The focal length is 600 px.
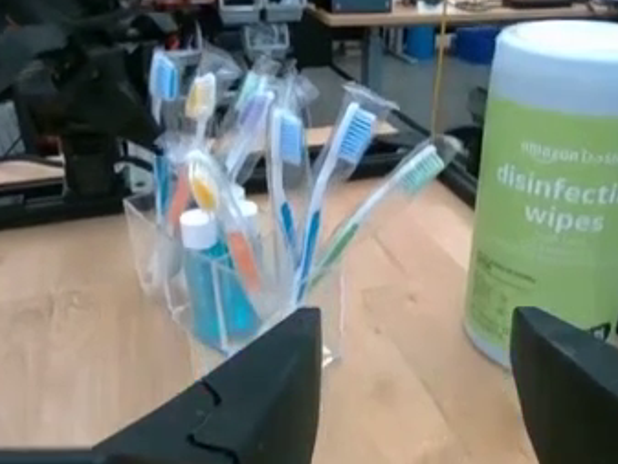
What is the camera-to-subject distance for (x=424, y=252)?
531mm

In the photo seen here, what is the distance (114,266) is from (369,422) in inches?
10.93

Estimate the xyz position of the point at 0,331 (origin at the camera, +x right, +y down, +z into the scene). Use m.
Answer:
(-0.225, 0.073, 0.453)

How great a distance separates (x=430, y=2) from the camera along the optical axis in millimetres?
2331

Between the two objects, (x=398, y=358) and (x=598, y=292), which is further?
(x=398, y=358)

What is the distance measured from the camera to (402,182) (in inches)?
13.40

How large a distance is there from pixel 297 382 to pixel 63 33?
0.346 metres

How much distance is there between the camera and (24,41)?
0.338m

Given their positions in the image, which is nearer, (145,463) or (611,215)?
(145,463)

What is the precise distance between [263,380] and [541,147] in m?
0.280

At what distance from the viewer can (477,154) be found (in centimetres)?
69.3

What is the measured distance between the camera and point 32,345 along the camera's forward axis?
43.7 cm

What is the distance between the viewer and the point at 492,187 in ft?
1.160

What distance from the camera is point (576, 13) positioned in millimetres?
2357

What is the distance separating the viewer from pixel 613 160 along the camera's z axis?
0.989 ft

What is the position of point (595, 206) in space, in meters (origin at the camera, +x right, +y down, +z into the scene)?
(0.159, -0.014, 0.315)

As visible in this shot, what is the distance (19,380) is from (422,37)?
14.734 feet

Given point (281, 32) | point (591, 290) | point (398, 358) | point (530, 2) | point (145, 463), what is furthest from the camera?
point (530, 2)

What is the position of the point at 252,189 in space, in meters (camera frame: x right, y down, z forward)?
(-0.060, -0.045, 0.648)

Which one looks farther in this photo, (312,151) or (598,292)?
(312,151)

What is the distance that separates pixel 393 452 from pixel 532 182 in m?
0.173

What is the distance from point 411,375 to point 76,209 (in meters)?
0.382

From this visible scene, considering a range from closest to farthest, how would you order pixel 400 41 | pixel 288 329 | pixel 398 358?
pixel 288 329 < pixel 398 358 < pixel 400 41
